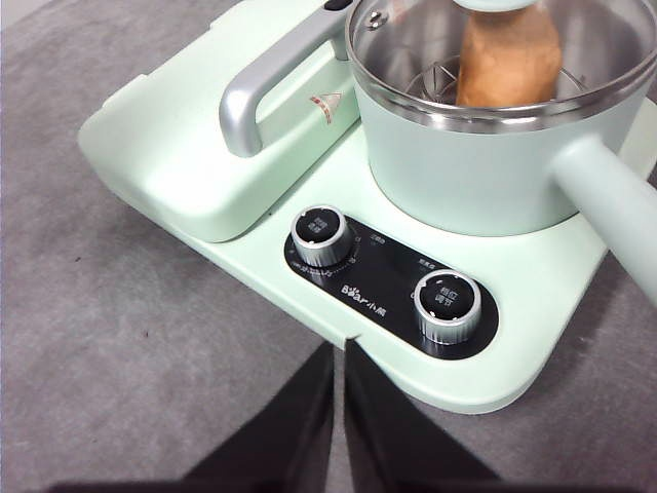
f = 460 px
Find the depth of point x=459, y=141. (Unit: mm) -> 217 millimeters
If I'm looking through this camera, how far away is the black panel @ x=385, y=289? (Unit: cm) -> 26.1 centimeters
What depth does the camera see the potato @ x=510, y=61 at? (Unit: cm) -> 23.2 centimeters
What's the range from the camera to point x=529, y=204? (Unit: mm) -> 245 millimeters
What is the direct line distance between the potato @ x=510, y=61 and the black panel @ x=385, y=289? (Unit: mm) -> 134 millimeters
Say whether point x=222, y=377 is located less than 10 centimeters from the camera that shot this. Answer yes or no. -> No
